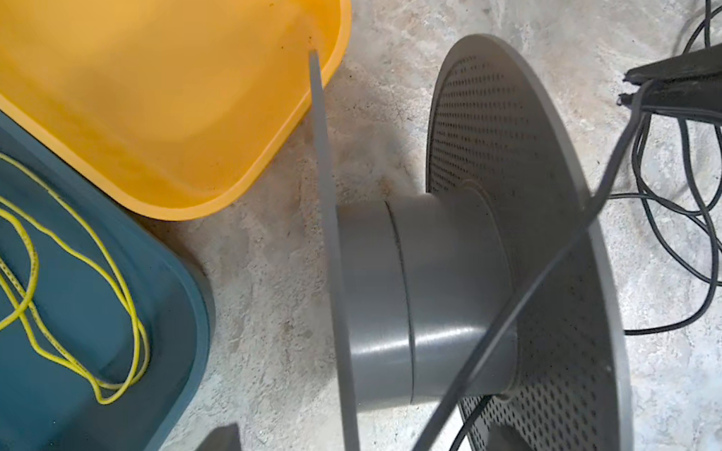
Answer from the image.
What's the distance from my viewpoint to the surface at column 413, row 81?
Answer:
31.1 centimeters.
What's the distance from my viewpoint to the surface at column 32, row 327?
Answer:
29.2 centimeters.
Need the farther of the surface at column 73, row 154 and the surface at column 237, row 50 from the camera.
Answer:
The surface at column 237, row 50.
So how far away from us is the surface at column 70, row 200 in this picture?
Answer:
29.0 centimeters.
